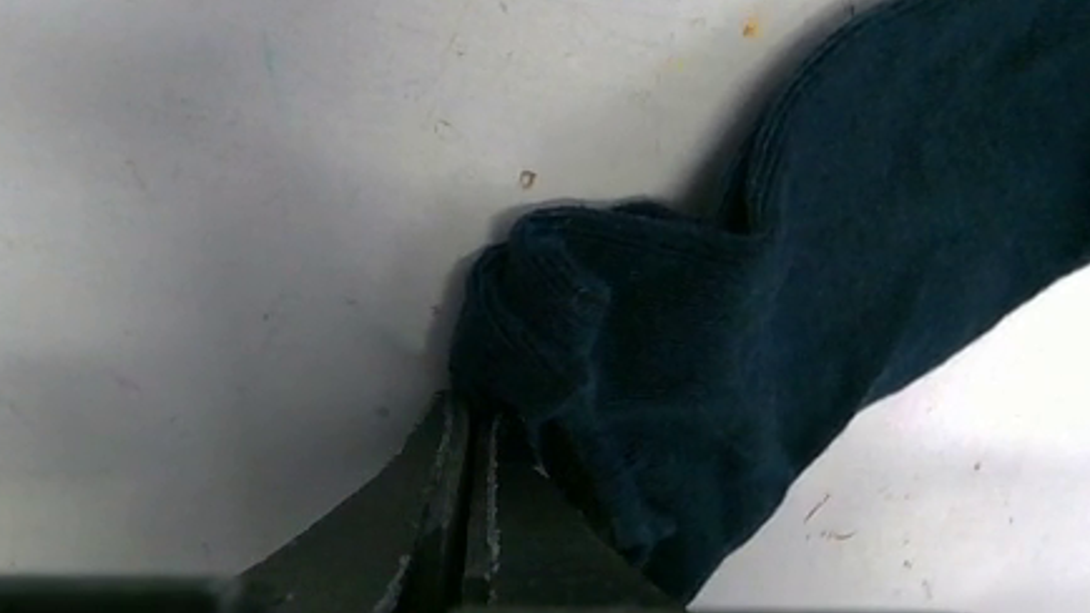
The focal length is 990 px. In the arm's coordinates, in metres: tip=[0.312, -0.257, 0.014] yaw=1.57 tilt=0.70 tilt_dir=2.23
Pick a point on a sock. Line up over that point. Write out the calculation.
Sock: pixel (1000, 124)
Going straight down, the gripper lands at: (460, 399)
Gap right in the picture ≈ 0.110 m
Gap up in the picture ≈ 0.029 m
Picture right, in the arm's axes = (cos(yaw), sin(yaw)) = (cos(1.57), sin(1.57)) = (0.001, 1.000)
Picture up, in the arm's axes = (-sin(yaw), cos(yaw)) = (-1.000, 0.001)
Move = gap right × picture right + gap up × picture up = 0.110 × (0.001, 1.000) + 0.029 × (-1.000, 0.001) = (-0.029, 0.110) m
Goal = tip + move = (0.312, -0.257) + (-0.029, 0.110) = (0.283, -0.147) m
Distance to move = √((-0.029)² + 0.110²) = 0.114 m
Lined up before the move (within 0.02 m)? 0.114 ≥ 0.02, so no
